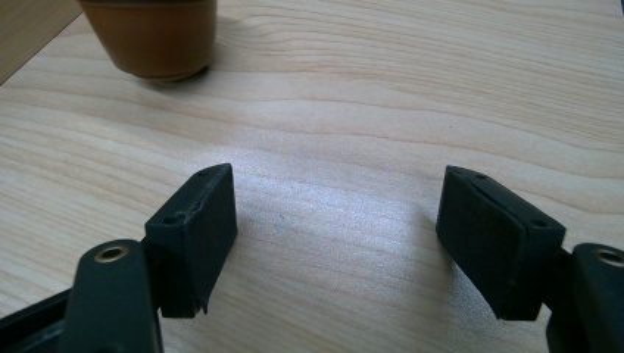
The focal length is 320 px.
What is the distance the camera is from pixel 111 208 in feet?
0.35

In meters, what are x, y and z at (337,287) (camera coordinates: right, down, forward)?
(0.008, 0.034, 0.096)

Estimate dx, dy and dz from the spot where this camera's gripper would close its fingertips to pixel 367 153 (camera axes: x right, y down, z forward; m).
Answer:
(0.012, -0.015, 0.007)

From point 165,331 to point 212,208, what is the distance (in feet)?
0.15

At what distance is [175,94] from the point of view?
0.13 meters

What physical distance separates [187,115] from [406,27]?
11.0cm

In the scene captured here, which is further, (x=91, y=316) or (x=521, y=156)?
(x=521, y=156)

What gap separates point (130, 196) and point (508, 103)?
0.15 meters

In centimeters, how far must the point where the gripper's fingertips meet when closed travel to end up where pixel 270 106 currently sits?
4.6

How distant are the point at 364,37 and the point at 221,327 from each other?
0.13m

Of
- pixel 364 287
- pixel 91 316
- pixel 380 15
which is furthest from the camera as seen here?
pixel 380 15

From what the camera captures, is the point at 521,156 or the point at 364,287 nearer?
the point at 364,287

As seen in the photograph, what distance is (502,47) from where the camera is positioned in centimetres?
14.7

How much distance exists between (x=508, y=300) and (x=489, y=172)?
6.1 cm

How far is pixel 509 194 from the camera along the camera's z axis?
74 mm

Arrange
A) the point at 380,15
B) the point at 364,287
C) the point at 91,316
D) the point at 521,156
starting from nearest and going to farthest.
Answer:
the point at 91,316, the point at 364,287, the point at 521,156, the point at 380,15

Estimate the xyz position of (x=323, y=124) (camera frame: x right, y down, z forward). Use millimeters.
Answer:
(5, -20, 125)

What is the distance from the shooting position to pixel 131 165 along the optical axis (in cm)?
11.6

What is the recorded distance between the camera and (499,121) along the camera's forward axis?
0.416ft

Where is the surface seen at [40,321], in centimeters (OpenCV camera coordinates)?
(-4.5, 2.4, 5.3)

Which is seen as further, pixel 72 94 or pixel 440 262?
pixel 72 94

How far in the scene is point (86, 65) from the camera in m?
0.14

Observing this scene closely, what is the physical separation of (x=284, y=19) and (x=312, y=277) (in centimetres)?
12.3

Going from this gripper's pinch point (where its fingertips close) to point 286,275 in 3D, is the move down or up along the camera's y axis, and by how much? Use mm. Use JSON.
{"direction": "down", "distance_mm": 24}

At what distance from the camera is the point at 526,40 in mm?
150

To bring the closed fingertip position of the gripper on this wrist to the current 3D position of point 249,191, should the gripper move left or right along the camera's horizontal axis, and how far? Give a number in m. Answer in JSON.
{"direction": "left", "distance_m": 0.030}

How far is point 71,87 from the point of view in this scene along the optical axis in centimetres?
13.4
